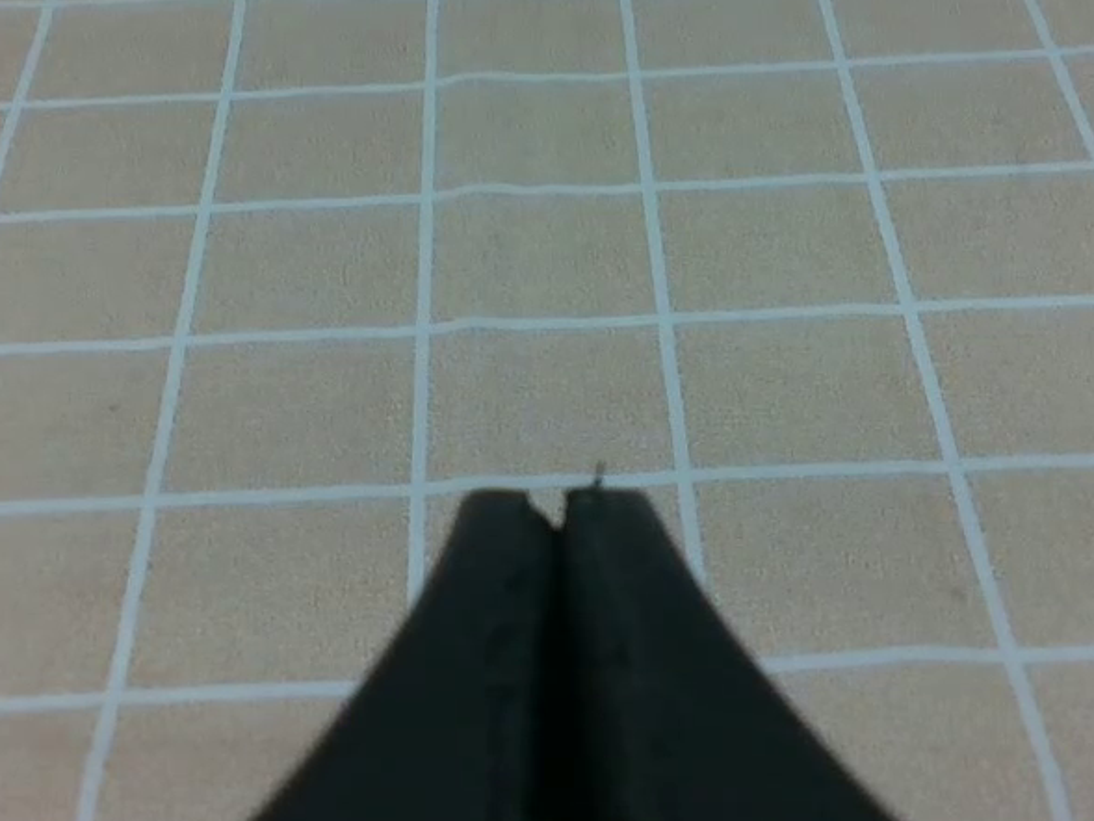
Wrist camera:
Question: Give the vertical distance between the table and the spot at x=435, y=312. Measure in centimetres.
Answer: Its height is 0.0cm.

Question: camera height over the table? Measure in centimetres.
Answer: It's 23.6cm up.

